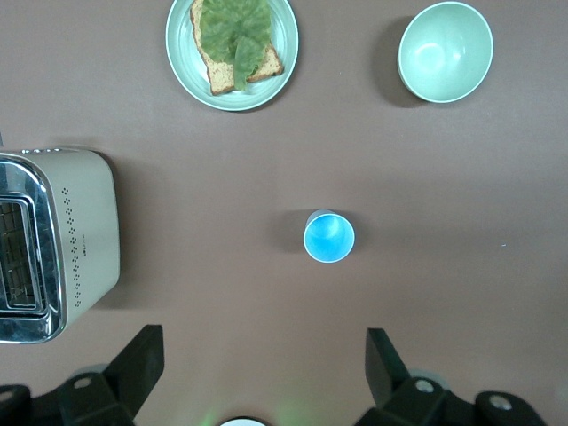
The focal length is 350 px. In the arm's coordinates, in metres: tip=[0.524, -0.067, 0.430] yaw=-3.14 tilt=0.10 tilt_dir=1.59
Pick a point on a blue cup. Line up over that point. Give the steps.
Blue cup: pixel (328, 234)
Going straight down, the gripper lands at: (280, 205)
Offset right in the picture ≈ 0.082 m
Offset up in the picture ≈ -0.049 m
Picture right, in the arm's axes = (cos(yaw), sin(yaw)) = (cos(-3.14), sin(-3.14)) = (-1.000, -0.002)
Picture up, in the arm's axes = (-sin(yaw), cos(yaw)) = (0.002, -1.000)
Move = offset right * picture right + offset up * picture up = 0.082 * (-1.000, -0.002) + (-0.049) * (0.002, -1.000) = (-0.082, 0.049) m
Goal = tip + move = (0.524, -0.067) + (-0.082, 0.049) = (0.442, -0.018) m
Length of the move = sqrt((-0.082)^2 + 0.049^2) = 0.096 m
Lined up to begin with (within 0.02 m)? 0.096 >= 0.02, so no
